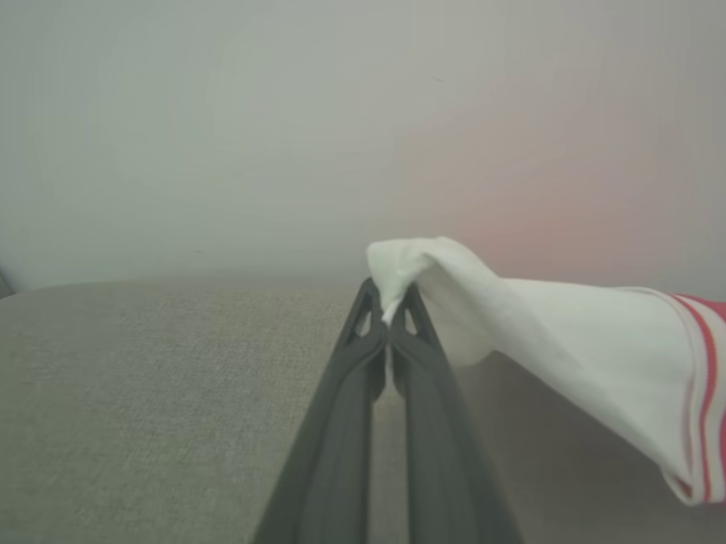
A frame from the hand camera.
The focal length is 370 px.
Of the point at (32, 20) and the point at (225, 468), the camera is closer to the point at (225, 468).
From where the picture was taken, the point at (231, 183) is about 44.1 centimeters away.
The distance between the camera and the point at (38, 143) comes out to 43.8 centimeters.
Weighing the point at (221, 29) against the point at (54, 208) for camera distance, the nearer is the point at (221, 29).
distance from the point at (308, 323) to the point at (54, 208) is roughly 40.0 centimeters
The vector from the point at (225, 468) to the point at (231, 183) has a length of 32.4 centimeters.
